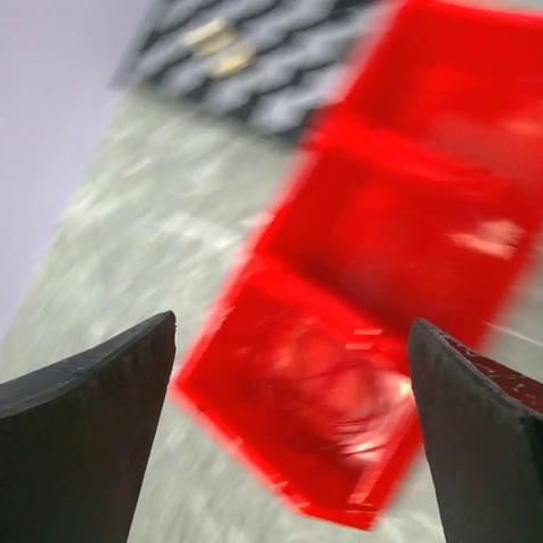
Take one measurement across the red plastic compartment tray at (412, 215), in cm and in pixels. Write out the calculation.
Physical size ~ 17.0 cm
Opposite edges: (295, 179), (504, 299)
Apparent size = sqrt((504 - 295)**2 + (299 - 179)**2) = 241 px
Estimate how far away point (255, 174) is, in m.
0.45
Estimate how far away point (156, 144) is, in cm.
51.8
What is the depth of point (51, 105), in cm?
50.7
